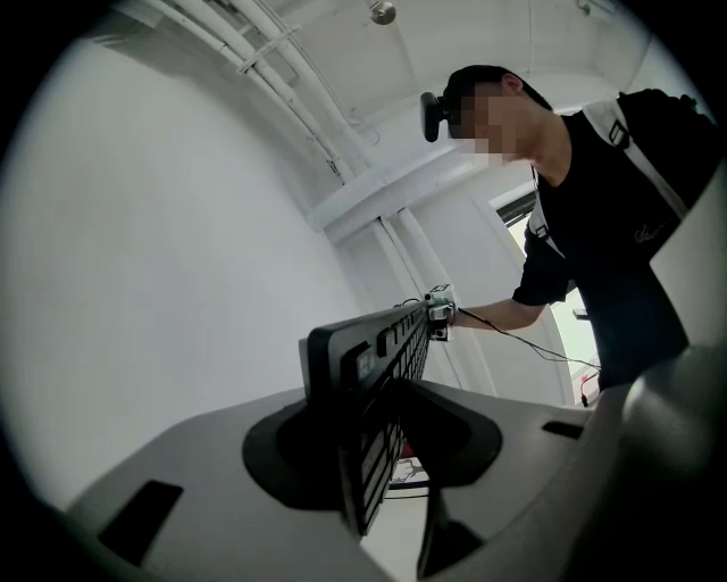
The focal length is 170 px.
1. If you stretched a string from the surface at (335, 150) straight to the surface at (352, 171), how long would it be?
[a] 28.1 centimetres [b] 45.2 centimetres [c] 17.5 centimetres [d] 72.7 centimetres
a
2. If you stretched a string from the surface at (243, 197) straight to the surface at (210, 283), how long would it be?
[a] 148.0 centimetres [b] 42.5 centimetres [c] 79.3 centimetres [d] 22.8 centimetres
b
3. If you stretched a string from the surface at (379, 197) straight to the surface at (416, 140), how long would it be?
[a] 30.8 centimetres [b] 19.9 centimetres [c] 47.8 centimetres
c
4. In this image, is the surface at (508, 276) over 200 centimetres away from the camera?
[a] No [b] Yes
a
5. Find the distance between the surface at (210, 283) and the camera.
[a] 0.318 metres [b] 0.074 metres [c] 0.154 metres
a
